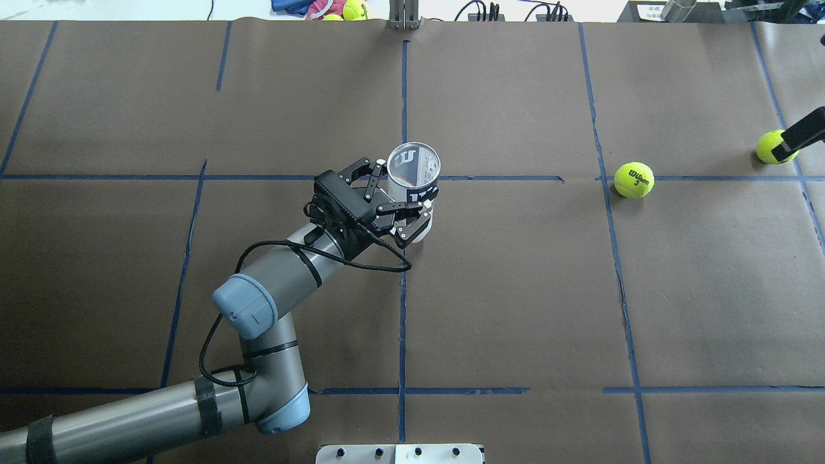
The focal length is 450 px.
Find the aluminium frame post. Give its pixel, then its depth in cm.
(403, 14), 99.1 cm
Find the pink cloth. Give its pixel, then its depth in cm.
(315, 8), 116.6 cm
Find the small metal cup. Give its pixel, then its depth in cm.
(673, 8), 107.6 cm
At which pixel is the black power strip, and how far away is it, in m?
(474, 11), 1.149 m
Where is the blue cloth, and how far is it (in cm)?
(300, 7), 117.3 cm
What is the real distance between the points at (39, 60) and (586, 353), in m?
1.277
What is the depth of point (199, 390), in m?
0.565
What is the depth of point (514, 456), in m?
0.720
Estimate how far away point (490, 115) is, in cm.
94.8
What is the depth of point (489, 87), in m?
0.976
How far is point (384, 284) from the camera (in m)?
0.821
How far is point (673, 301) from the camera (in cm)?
81.6
